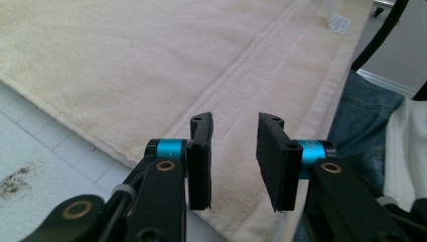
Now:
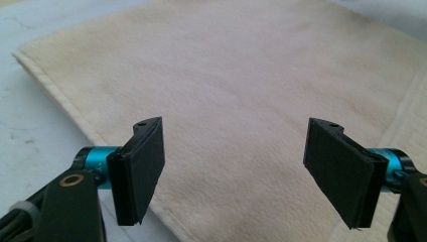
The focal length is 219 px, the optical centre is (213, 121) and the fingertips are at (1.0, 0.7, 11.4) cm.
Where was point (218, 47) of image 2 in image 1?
[120, 10]
